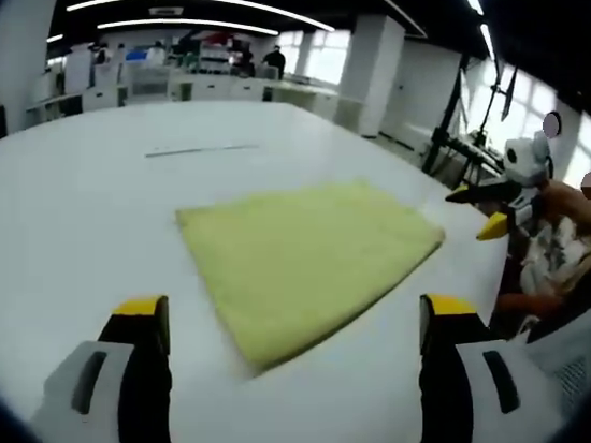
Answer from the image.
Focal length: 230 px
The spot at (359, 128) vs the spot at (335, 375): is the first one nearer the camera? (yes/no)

No.

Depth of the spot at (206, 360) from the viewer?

About 140 millimeters.

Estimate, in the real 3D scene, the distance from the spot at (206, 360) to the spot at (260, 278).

About 96 millimeters.

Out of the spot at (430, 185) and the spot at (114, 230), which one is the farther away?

The spot at (430, 185).

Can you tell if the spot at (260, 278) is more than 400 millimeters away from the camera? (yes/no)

No.

